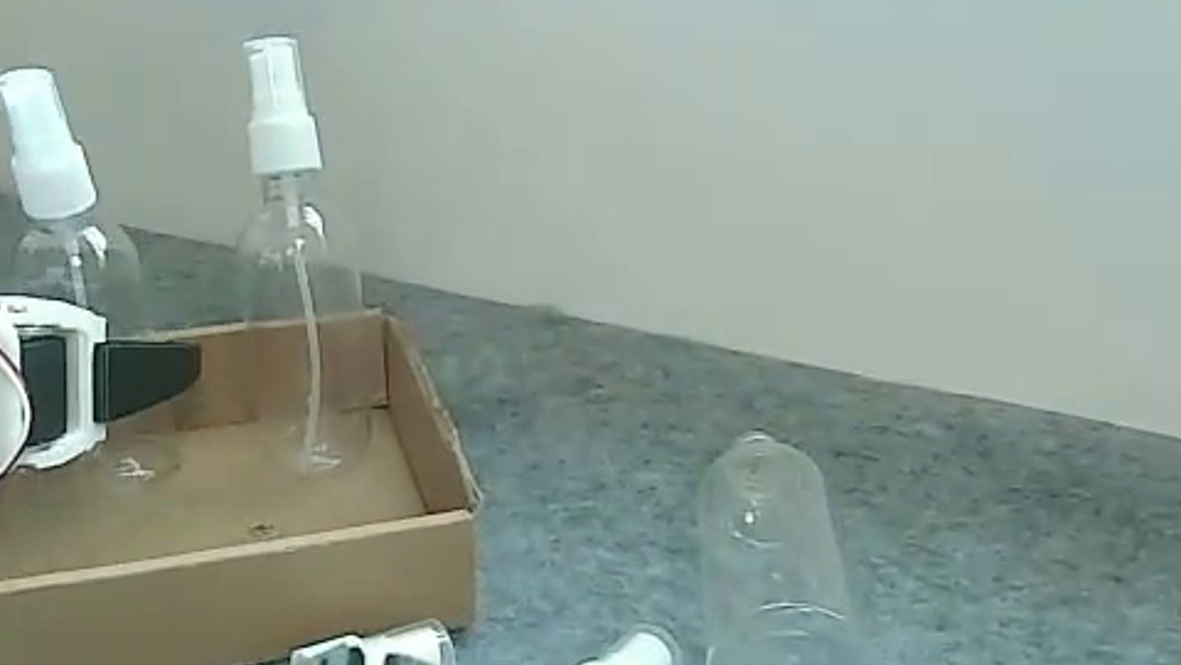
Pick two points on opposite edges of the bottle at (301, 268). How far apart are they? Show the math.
True size ≈ 14.7 cm
Edge pixels: (277, 39), (323, 472)
Size in pixels = sqrt((323 - 277)^2 + (472 - 39)^2) = 435 px
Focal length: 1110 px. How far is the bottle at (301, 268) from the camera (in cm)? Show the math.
Distance = focal length * true size / size in pixels = 1110 * 14.7 / 435 = 37.5 cm
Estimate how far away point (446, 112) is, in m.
0.50
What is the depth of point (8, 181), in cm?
67.8
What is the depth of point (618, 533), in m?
0.37
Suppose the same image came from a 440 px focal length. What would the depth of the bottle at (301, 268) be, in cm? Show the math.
Distance = focal length * true size / size in pixels = 440 * 14.7 / 435 = 14.9 cm
